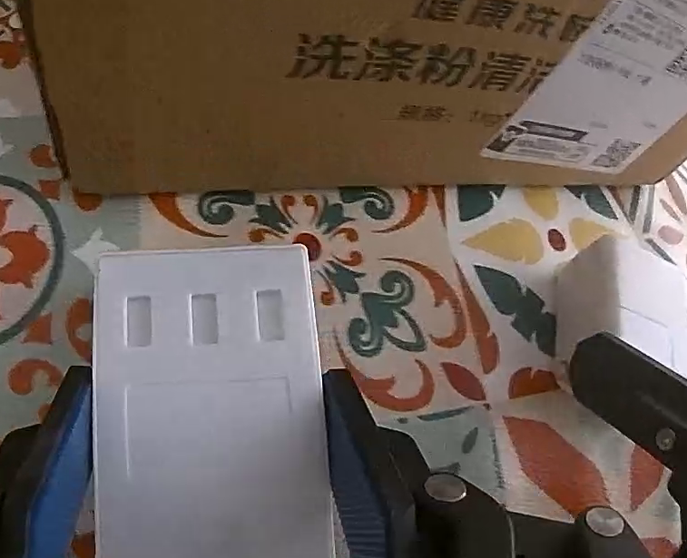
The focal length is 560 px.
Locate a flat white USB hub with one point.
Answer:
[210,416]

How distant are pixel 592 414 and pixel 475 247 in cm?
6.6

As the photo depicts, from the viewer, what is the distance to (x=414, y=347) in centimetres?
15.4

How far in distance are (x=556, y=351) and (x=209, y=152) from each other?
0.117m

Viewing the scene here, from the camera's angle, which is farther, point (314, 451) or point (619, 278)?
point (619, 278)

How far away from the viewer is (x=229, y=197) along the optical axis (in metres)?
0.156

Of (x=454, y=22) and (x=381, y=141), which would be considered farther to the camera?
(x=381, y=141)

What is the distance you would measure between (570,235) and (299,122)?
11.4 centimetres

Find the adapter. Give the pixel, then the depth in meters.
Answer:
(628,298), 0.147 meters

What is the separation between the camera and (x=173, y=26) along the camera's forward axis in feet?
0.308

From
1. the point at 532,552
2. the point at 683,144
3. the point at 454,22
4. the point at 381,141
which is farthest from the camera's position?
the point at 683,144

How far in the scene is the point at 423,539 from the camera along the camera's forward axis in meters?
0.074

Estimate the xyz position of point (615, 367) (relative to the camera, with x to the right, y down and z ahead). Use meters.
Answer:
(0.069, 0.022, 0.127)

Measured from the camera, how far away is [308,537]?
10.4 centimetres

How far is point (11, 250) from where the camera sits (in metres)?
0.130

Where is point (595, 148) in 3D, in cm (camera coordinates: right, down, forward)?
(8.7, -4.1, 17.2)

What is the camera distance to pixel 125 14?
0.289 feet

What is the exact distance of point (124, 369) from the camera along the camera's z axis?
0.350 ft

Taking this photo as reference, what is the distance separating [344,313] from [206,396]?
0.175 feet
